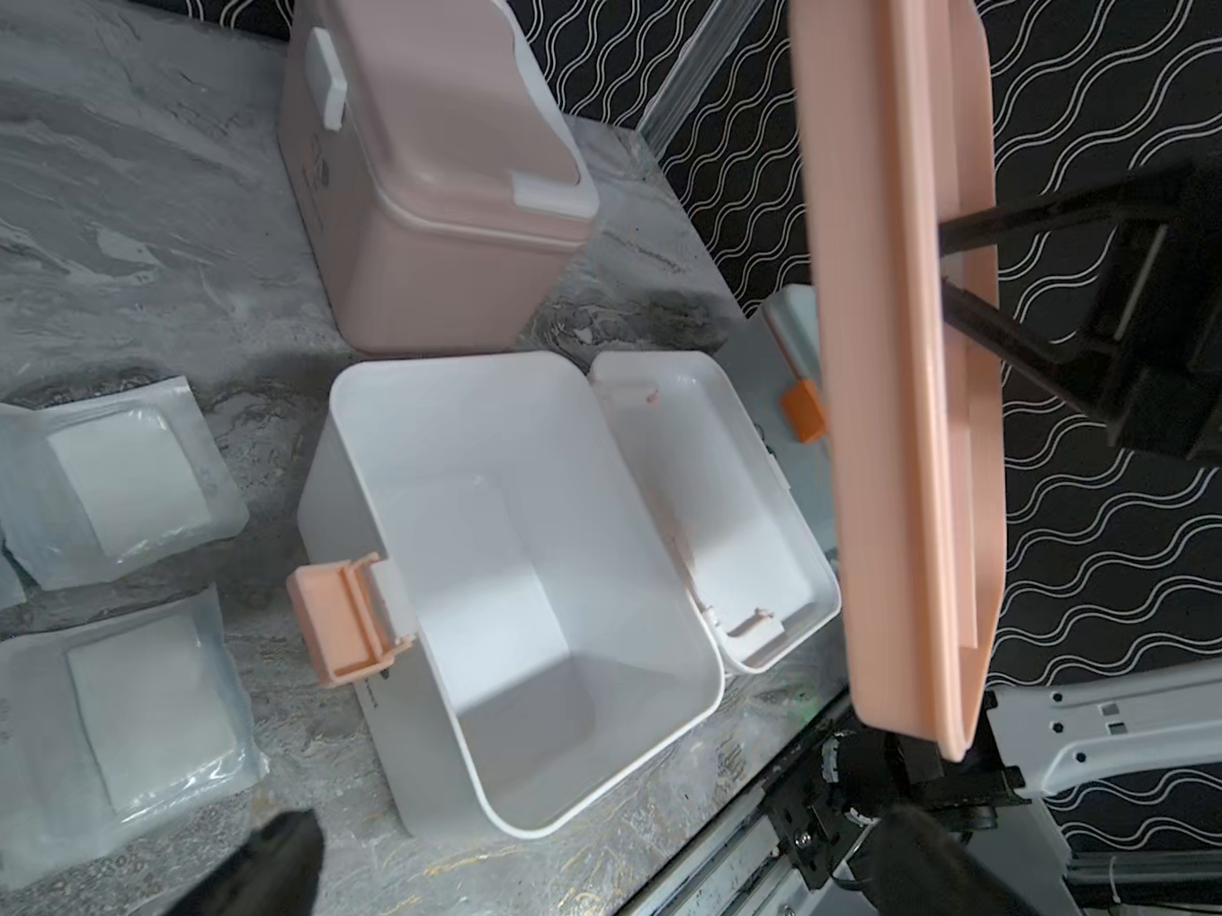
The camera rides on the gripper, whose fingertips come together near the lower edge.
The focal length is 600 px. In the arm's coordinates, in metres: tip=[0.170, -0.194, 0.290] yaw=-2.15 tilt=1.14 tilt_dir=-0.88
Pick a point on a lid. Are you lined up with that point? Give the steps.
Lid: pixel (464, 132)
Spot straight below the gripper: (288, 912)
Gap right in the image ≈ -0.029 m, after correcting for the viewing angle (in raw pixels, the point is right of the landing spot)
Gap up in the image ≈ 0.371 m
Image right, in the arm's axes = (cos(yaw), sin(yaw)) = (cos(-2.15), sin(-2.15)) = (-0.547, -0.837)
Image up, in the arm's axes = (-sin(yaw), cos(yaw)) = (0.837, -0.547)
Move = gap right × image right + gap up × image up = -0.029 × (-0.547, -0.837) + 0.371 × (0.837, -0.547) = (0.326, -0.179) m
Target = tip + move = (0.170, -0.194) + (0.326, -0.179) = (0.496, -0.373) m
Distance to move = √(0.326² + (-0.179)²) = 0.372 m
Lined up (within 0.02 m)? 0.372 ≥ 0.02, so no
